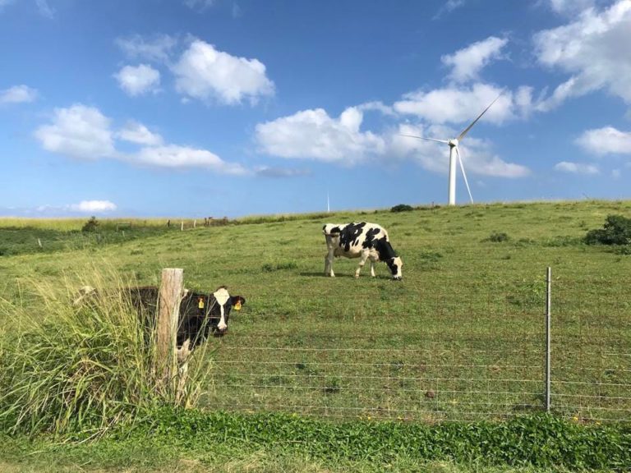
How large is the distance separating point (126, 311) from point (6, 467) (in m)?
2.04

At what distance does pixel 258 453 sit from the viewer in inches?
214

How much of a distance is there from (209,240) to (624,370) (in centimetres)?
2955

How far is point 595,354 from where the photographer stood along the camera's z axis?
9078 mm

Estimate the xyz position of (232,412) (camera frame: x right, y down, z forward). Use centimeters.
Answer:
(-100, 214, 643)

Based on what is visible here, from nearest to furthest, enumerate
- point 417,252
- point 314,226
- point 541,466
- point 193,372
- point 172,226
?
1. point 541,466
2. point 193,372
3. point 417,252
4. point 314,226
5. point 172,226

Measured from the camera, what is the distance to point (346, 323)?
1157cm

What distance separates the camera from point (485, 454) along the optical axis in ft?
17.8

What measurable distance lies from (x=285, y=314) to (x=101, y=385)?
6836mm

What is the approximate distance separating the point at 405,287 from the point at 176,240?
24.0m

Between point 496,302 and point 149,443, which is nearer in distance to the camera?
point 149,443

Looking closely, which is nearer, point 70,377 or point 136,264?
point 70,377

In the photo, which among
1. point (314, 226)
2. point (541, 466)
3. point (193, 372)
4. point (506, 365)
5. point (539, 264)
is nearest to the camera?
point (541, 466)

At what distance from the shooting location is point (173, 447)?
5.55 metres

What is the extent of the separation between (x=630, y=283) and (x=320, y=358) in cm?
999

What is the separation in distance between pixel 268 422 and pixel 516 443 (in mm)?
2654

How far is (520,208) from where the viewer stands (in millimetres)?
40188

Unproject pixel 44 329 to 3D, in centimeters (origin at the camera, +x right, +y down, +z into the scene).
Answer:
(-335, 115, 653)

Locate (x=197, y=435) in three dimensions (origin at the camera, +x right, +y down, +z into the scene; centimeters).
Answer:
(-129, 218, 579)

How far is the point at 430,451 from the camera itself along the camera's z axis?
17.9 ft

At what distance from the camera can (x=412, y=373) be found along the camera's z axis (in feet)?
27.5

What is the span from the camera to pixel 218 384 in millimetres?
8008
